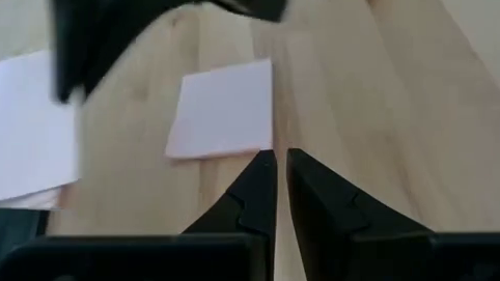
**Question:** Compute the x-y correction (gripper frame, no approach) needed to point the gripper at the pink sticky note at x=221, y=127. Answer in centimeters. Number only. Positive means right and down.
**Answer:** (-2.8, 4.2)

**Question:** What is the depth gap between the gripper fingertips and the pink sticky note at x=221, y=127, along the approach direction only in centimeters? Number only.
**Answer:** 11.8

